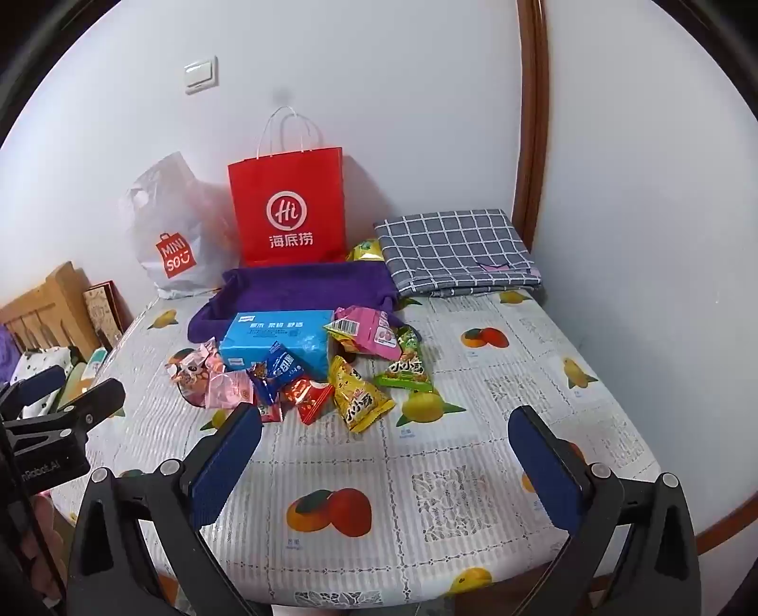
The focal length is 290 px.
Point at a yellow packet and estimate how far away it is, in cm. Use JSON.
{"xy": [358, 398], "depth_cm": 31.5}
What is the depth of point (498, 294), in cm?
56.3
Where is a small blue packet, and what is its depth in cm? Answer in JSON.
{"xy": [282, 374], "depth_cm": 32.4}
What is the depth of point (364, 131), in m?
0.56
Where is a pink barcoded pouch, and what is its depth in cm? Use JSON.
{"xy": [374, 331], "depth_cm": 36.2}
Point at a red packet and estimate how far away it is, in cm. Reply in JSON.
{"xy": [308, 398], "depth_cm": 32.2}
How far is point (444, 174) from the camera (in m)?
0.64
